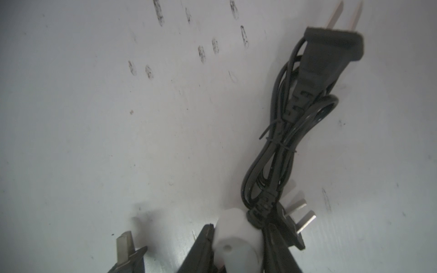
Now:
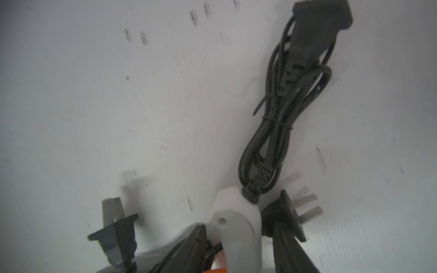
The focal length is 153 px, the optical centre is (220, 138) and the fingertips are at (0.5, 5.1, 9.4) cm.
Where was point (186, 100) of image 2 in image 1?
[192, 136]
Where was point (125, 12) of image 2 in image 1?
[130, 45]
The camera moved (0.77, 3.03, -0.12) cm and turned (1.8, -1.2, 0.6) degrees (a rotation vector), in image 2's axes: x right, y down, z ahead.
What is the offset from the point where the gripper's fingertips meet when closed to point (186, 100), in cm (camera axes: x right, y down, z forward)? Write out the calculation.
Same point in image 1: (192, 136)
Lens distortion: small
Without the rotation = (192, 136) rotated by (-1.8, 1.2, -0.6) degrees = (195, 141)
Parallax in y = 141 − 100 = 41 px
Pixels from centre = 141 − 138 = 3 px
Depth = (focal length × move down − pixels from centre × move ahead) / parallax = (153 × 3.03 − 3 × (-0.12)) / 41 = (463.59 − (-0.36)) / 41 = 463.95 / 41 = 11.3 cm
Right of the camera ≈ -2.5 cm
Down from the camera ≈ -2.6 cm
Offset = (right, down, depth) − fingertips = (-2.5, -2.6, 11.3) − (0.5, 5.1, 9.4) = (-3.0, -7.7, 1.9) cm
If I closed now, would that point be between the fingertips? no
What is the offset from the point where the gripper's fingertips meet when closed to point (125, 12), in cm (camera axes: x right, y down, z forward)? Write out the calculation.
Same point in image 1: (130, 45)
Lens distortion: small
Without the rotation = (130, 45) rotated by (-1.8, 1.2, -0.6) degrees = (135, 53)
Parallax in y = 53 − 12 = 41 px
Pixels from centre = 53 − 138 = -85 px
Depth = (focal length × move down − pixels from centre × move ahead) / parallax = (153 × 3.03 − (-85) × (-0.12)) / 41 = (463.59 − 10.2) / 41 = 453.39 / 41 = 11.1 cm
Right of the camera ≈ -7.0 cm
Down from the camera ≈ -8.5 cm
Offset = (right, down, depth) − fingertips = (-7.0, -8.5, 11.1) − (0.5, 5.1, 9.4) = (-7.5, -13.6, 1.7) cm
If I closed now, would that point be between the fingertips? no
